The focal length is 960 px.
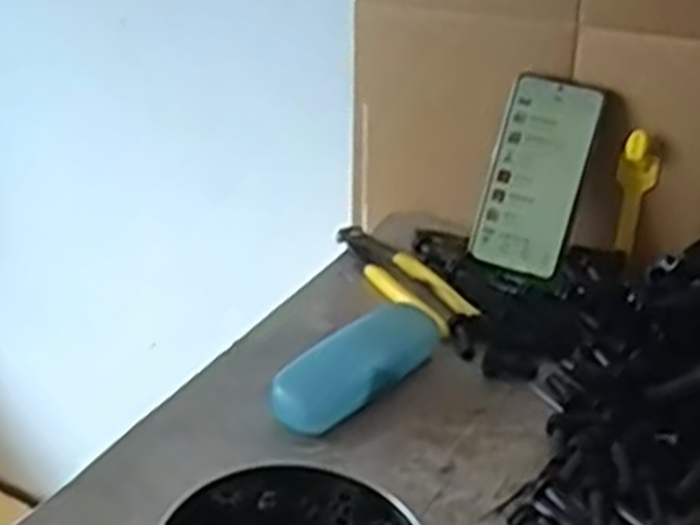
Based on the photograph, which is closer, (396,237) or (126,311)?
(396,237)

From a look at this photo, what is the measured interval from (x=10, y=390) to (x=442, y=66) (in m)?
1.469

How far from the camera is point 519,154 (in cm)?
81.3

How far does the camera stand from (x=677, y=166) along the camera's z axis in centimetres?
79.0

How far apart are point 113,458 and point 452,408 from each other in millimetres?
224

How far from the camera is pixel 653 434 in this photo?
0.599 m

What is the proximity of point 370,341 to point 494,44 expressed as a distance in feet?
1.111

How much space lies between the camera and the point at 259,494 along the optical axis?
1.721 feet

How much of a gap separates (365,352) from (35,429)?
4.927ft

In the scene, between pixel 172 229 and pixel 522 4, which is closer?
pixel 522 4

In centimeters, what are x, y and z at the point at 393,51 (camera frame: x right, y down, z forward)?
(3.9, -19.2, 87.1)

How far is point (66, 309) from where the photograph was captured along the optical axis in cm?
204.7

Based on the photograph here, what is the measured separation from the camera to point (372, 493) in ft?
1.729

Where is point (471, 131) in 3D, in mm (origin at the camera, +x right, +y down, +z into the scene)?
(114, -122, 899)

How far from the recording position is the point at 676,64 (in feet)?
2.486

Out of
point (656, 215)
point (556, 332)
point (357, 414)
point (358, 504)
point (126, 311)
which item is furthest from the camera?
point (126, 311)

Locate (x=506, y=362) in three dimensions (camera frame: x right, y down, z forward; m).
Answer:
(0.112, 0.072, 0.694)

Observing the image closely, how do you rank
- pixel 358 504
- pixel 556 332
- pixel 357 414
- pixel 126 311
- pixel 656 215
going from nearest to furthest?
pixel 358 504 < pixel 357 414 < pixel 556 332 < pixel 656 215 < pixel 126 311

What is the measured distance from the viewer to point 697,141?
0.775 m

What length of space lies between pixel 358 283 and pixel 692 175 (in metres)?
0.285

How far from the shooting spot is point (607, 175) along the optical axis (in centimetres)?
80.1

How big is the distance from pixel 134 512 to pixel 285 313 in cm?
24.7

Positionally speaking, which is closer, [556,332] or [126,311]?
[556,332]
